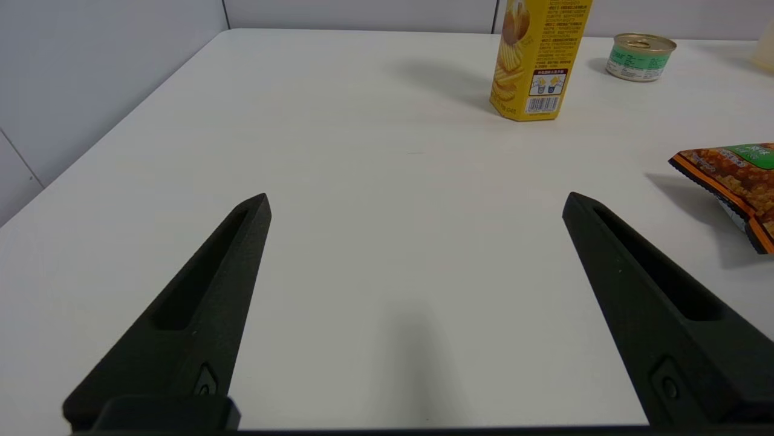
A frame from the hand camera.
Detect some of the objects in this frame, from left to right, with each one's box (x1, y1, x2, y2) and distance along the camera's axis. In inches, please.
- yellow box: [490, 0, 592, 121], 13.0 in
- green tin can: [606, 33, 677, 82], 17.6 in
- orange snack bag: [669, 142, 774, 254], 10.1 in

